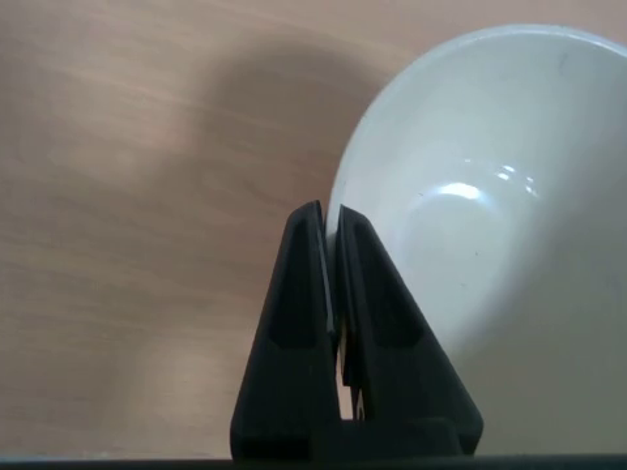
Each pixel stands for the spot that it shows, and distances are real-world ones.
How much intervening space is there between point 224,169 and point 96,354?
8.0 centimetres

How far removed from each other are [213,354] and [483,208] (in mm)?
116

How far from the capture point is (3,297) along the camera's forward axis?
12.6 cm

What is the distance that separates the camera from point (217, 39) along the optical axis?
0.626 feet

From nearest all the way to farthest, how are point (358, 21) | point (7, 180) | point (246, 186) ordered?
point (7, 180), point (246, 186), point (358, 21)

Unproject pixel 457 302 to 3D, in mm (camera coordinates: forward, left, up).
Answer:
(168, -56, -26)

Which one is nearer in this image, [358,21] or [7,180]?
[7,180]

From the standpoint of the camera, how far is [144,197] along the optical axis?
0.485 ft

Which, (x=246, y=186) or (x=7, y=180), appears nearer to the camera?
(x=7, y=180)

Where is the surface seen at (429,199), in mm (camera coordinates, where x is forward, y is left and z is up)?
(165, -44, 14)

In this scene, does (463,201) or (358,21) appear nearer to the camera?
(463,201)

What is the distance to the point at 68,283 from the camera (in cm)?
12.9

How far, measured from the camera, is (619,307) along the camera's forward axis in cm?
15.6

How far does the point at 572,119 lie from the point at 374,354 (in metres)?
0.125

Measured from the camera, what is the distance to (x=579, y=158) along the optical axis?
15.8cm

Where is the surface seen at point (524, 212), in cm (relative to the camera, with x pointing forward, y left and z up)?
(17.1, -8.3, 0.9)

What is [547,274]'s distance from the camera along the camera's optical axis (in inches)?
6.65

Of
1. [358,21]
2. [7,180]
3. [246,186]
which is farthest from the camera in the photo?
[358,21]

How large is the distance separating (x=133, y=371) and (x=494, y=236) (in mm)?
142

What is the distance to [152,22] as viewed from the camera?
0.593ft

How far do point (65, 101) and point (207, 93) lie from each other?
0.175 feet

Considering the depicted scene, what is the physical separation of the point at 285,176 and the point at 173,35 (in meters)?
0.080

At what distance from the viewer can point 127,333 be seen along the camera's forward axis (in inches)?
5.30
